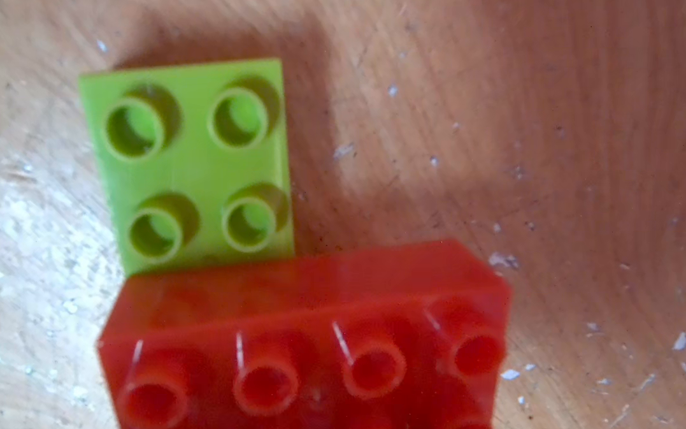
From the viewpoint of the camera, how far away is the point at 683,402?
149 mm

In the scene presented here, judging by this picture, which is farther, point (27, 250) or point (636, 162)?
point (636, 162)

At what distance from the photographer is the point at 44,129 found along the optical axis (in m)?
0.08

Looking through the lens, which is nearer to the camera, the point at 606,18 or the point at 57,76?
the point at 57,76

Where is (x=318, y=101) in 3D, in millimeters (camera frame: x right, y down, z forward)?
(-6, -22, 92)

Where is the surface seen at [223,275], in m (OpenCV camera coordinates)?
(-0.022, 0.010, 0.075)

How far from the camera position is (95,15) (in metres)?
0.08

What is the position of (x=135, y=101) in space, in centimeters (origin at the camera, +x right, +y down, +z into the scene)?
(-3.2, -1.6, 6.5)

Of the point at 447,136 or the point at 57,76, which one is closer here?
the point at 57,76

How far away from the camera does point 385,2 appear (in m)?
0.09

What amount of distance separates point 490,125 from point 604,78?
2.7 cm

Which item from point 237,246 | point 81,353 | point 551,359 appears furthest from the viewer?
point 551,359

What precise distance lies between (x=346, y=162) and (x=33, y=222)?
0.225 feet

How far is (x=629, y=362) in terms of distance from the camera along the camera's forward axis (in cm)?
13.8

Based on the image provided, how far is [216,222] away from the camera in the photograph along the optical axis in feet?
0.25

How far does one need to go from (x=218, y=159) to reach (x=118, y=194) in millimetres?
18

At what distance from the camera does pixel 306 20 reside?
0.09m

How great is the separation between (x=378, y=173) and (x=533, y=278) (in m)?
0.05

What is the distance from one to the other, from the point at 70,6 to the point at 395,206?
7.5 cm

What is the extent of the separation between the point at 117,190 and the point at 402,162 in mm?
60

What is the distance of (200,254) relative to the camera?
7.6 cm

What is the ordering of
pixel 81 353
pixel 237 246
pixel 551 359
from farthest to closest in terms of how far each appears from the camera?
pixel 551 359, pixel 81 353, pixel 237 246

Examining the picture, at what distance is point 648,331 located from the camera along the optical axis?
0.444 feet
